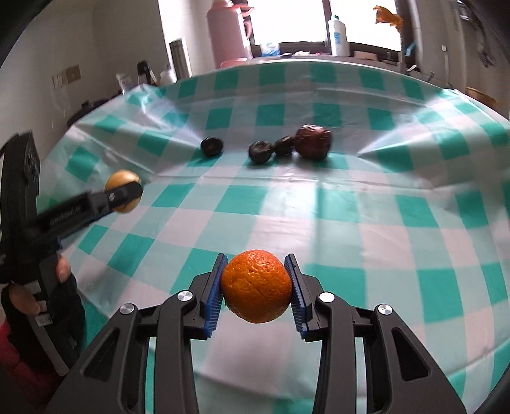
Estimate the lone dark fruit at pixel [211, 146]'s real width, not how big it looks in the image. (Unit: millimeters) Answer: roughly 44 millimeters
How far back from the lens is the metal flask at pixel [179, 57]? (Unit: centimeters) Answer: The camera is 52.1 centimeters from the metal flask at pixel [179, 57].
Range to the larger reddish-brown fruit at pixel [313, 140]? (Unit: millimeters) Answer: Roughly 273 millimeters from the viewpoint.
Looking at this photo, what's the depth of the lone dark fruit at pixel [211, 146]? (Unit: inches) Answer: Roughly 13.9 inches.
